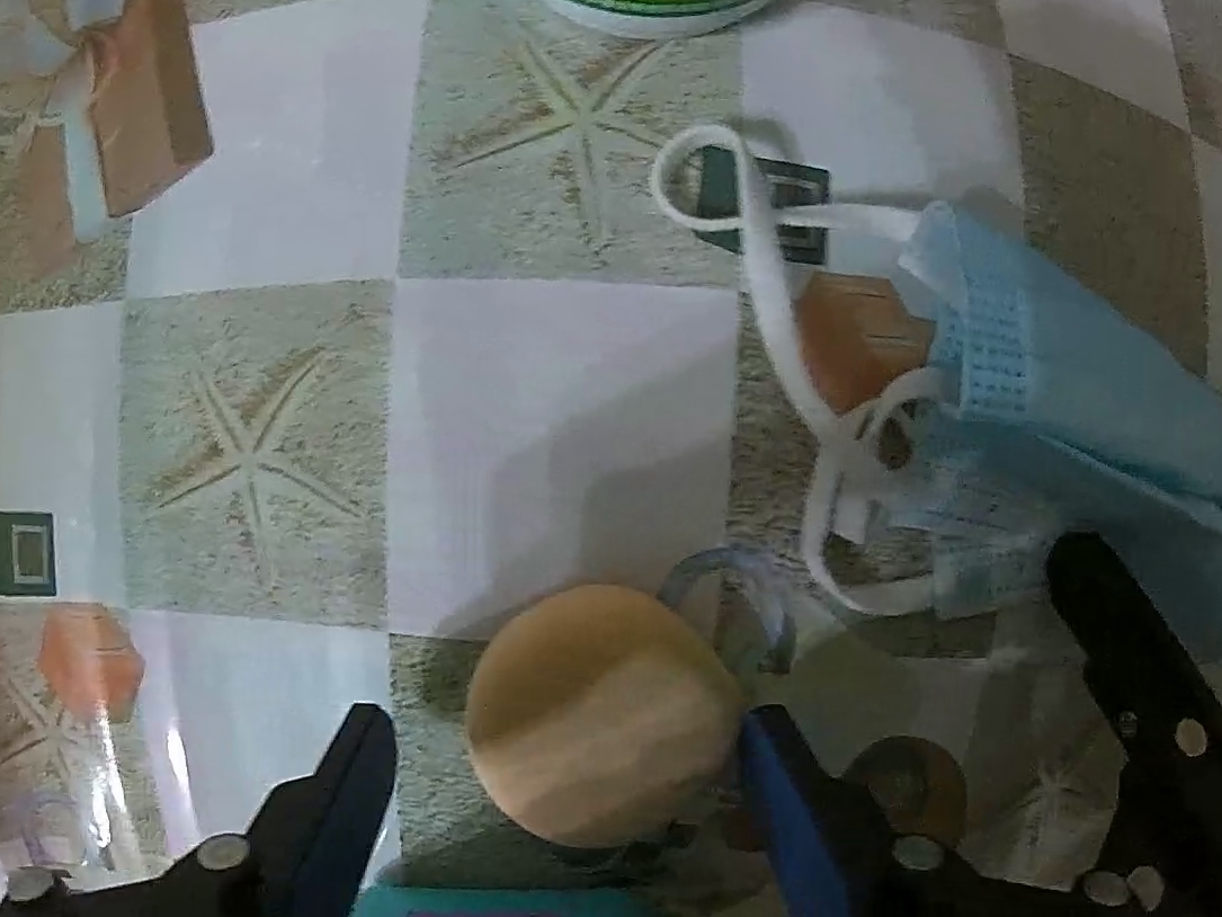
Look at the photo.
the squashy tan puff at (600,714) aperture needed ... 4 centimeters
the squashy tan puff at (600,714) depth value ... 10 centimeters
